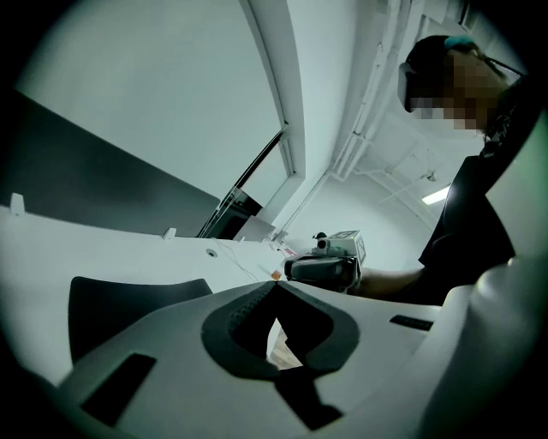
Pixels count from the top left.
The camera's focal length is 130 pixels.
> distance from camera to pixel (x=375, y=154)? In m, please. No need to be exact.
2.3
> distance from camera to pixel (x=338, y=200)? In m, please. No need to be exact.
2.9
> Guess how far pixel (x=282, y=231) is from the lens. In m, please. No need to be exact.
2.1
